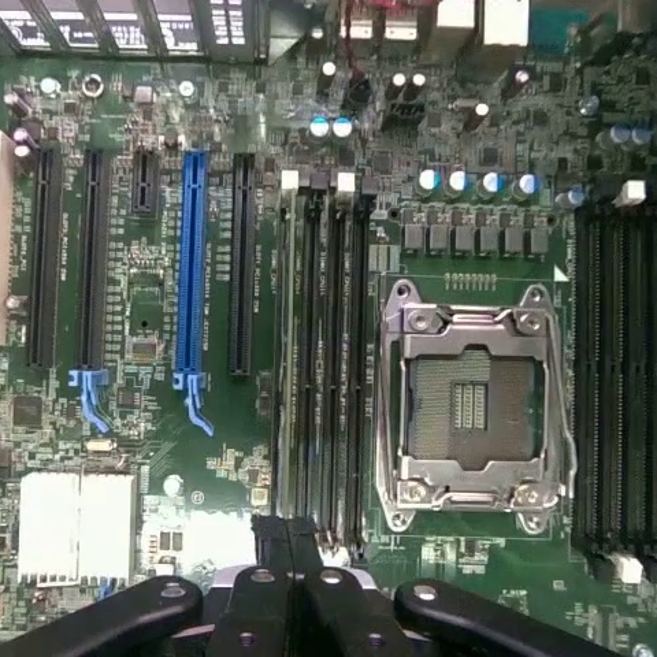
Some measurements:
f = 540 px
Which way should a wrist camera swing, right or left, to re-center its view from the heatsink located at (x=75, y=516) to the CPU socket? right
Sweeping sideways from the photo's centre, which direction gets you to the edge without ever passing the CPU socket, right or left? left
Turning the image 90 degrees clockwise, in which half would the heatsink land, top or bottom? top
